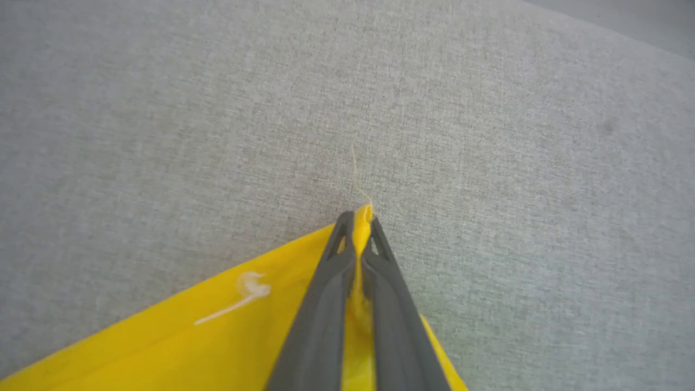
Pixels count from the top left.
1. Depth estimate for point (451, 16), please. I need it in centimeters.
Roughly 14.2 centimeters.
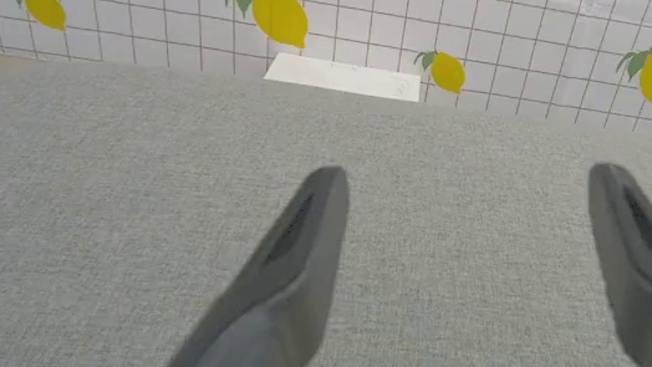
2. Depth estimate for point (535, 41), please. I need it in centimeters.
Roughly 85.6 centimeters.
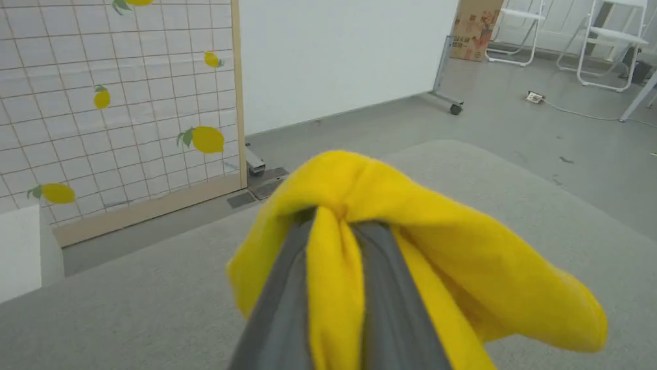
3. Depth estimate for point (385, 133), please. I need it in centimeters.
Roughly 145.4 centimeters.
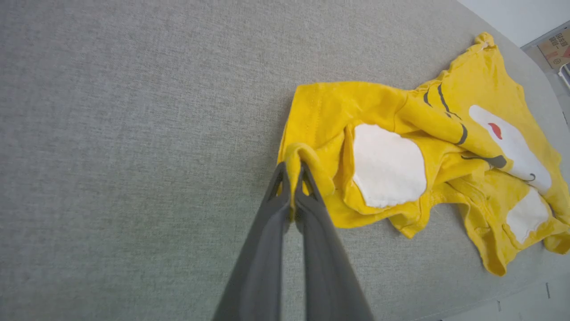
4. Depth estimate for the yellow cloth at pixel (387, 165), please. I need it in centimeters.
Roughly 14.4 centimeters.
